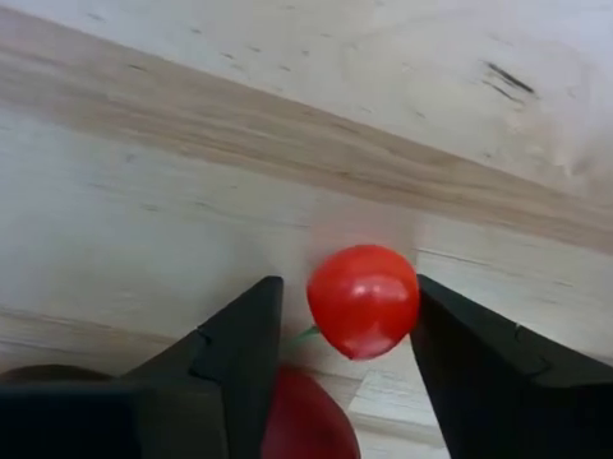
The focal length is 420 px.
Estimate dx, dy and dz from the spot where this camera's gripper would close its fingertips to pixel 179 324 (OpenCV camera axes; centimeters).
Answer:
(-4.5, 0.7, 0.1)

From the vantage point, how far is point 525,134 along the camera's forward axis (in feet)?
0.297

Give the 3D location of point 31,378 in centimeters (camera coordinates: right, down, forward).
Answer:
(-7.3, 4.0, 11.1)

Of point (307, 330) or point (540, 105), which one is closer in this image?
point (540, 105)

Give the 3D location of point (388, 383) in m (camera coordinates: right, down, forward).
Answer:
(0.025, 0.046, 0.125)

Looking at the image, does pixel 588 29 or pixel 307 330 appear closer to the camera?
pixel 588 29

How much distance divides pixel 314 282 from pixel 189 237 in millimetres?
31

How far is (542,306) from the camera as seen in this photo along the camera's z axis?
114 millimetres

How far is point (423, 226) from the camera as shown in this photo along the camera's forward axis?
0.100 m

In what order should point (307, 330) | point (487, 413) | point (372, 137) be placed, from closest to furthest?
point (487, 413) < point (372, 137) < point (307, 330)

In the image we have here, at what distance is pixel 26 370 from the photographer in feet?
0.371

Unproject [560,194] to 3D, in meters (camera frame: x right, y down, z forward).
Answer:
(0.061, -0.008, 0.098)

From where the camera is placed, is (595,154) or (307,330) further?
(307,330)

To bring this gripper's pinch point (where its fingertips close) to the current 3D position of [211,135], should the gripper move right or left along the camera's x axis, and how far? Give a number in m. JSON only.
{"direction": "left", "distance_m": 0.032}

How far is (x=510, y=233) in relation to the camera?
0.102 meters

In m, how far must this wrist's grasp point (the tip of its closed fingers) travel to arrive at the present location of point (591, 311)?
0.069

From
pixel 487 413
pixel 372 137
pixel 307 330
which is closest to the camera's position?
pixel 487 413

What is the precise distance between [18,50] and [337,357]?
0.104m

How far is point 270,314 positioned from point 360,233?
2.9 cm

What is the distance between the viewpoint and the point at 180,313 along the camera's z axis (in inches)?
4.26

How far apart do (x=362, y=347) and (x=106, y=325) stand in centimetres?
6.7

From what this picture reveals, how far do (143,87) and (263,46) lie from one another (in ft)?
0.082

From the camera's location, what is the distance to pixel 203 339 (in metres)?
0.070

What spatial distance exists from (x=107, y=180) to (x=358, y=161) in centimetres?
5.5

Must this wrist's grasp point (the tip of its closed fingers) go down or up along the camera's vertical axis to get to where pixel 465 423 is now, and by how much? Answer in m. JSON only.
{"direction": "down", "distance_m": 0.018}

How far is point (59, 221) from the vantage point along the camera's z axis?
95 mm

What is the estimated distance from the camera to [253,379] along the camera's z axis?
0.247ft
